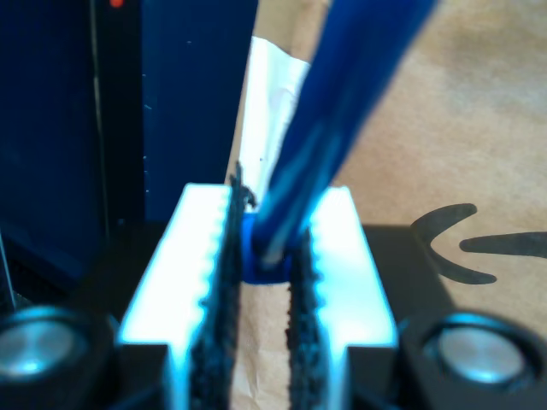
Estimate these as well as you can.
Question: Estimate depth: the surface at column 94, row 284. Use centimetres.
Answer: Somewhere near 7.5 centimetres.

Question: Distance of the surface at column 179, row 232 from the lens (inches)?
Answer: Roughly 3.5 inches.

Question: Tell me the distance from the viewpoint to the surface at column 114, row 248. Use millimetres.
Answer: The surface at column 114, row 248 sits about 85 millimetres away.

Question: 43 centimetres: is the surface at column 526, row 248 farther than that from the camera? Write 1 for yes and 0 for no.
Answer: 0

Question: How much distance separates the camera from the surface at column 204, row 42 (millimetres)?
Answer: About 353 millimetres.

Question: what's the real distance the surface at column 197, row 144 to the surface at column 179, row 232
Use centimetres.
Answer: It comes to 31.7 centimetres.

